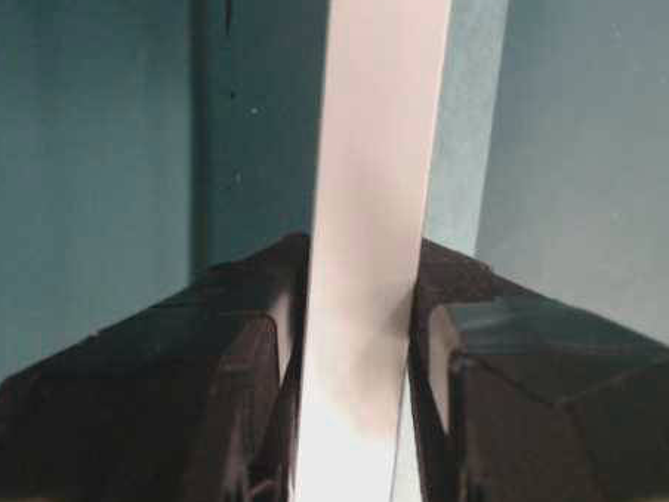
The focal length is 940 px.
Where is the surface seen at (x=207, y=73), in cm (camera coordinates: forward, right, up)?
(19.6, -2.6, 3.7)

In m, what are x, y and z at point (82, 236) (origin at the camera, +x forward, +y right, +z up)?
(0.210, -0.056, 0.003)

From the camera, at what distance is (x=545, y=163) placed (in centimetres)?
20.3

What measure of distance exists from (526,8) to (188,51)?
0.230 ft

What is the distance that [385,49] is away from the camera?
122mm

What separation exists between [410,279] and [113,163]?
0.09m

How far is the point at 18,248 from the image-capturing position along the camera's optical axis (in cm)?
20.9

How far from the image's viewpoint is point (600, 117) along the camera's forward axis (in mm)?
199

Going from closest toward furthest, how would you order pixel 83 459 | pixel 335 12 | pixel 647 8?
pixel 83 459, pixel 335 12, pixel 647 8

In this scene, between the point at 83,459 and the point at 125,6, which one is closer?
the point at 83,459

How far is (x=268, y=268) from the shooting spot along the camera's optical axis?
13.0 cm

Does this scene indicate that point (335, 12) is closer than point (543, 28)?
Yes

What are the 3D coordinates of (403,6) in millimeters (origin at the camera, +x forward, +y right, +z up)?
(120, 9, 31)

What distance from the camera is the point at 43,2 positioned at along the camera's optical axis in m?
0.19

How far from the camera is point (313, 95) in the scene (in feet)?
0.65

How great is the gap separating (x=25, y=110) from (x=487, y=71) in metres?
0.10

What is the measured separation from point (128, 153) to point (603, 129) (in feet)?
0.33

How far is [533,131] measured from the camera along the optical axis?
0.20 meters

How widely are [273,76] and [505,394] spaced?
0.13 m

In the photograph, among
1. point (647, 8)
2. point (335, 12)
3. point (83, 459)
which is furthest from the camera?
point (647, 8)

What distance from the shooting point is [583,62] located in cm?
19.4

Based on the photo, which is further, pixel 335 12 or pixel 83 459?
pixel 335 12
